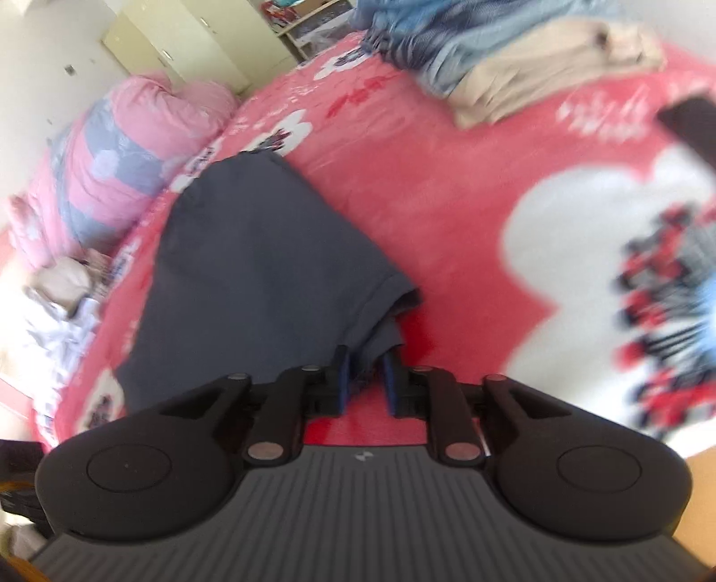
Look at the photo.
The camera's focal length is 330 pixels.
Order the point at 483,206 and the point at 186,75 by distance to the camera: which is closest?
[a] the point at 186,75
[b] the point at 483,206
b
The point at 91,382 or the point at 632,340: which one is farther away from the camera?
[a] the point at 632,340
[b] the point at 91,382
b
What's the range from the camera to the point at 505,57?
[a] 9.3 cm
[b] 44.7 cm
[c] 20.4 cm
c
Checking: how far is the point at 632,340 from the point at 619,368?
1.4 cm
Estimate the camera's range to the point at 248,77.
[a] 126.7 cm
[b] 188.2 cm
b
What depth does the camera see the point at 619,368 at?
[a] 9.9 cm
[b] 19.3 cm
a
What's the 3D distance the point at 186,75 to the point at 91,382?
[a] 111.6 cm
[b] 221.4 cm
b
